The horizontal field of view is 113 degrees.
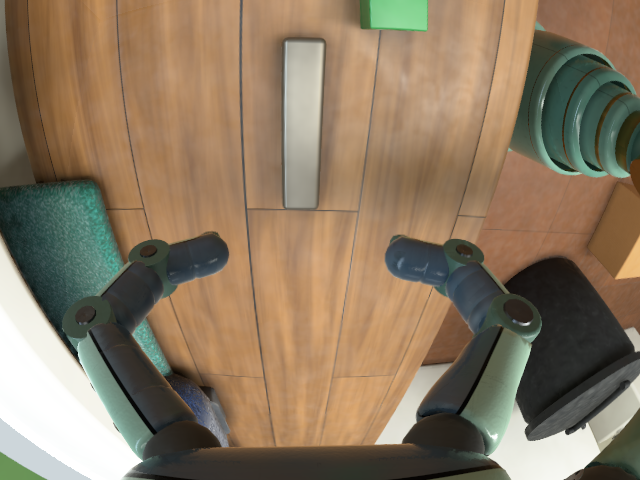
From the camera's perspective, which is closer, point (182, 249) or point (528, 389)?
point (182, 249)

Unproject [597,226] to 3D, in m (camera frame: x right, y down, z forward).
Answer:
(1.481, -0.072, 1.291)

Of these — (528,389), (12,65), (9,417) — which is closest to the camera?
(12,65)

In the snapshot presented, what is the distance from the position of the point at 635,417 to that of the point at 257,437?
0.881 meters

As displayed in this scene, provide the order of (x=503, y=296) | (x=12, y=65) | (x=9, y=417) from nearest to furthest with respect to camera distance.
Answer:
1. (x=503, y=296)
2. (x=12, y=65)
3. (x=9, y=417)

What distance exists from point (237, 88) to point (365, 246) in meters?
0.240

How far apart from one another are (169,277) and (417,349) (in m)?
0.561

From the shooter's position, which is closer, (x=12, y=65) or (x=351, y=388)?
(x=12, y=65)

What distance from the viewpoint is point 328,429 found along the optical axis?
76.1 cm

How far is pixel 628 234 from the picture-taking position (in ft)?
3.520

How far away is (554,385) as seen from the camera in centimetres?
100.1

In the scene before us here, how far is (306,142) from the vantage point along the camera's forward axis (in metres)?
0.304

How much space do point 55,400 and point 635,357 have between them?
171.7cm

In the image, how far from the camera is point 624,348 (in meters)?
0.893

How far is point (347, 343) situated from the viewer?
52.6cm

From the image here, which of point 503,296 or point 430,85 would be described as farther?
point 430,85

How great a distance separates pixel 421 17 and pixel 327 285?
34.3 cm

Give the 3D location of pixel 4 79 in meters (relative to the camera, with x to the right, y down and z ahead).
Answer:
(-0.538, -0.274, 0.316)

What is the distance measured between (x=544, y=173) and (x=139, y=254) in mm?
1467

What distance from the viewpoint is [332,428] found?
758 mm

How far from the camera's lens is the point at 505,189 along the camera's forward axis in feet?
3.808

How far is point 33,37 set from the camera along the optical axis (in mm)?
212

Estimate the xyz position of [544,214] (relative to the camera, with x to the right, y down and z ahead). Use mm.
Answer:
(1028, -117, 1241)
